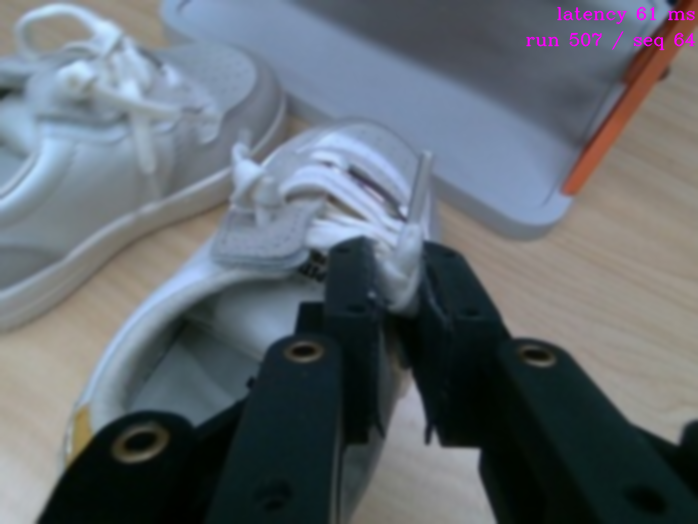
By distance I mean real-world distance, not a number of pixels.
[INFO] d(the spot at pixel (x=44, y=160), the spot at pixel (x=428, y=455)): 152 mm.
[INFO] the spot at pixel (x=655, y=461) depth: 51 mm.
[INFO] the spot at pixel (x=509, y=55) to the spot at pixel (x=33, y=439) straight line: 292 mm.
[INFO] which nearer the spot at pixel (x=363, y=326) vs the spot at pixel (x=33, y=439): The spot at pixel (x=363, y=326).
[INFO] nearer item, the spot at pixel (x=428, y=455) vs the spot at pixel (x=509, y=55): The spot at pixel (x=428, y=455).
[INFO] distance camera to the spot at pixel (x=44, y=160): 135 mm.
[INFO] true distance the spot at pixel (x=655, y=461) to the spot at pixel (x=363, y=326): 41 mm.
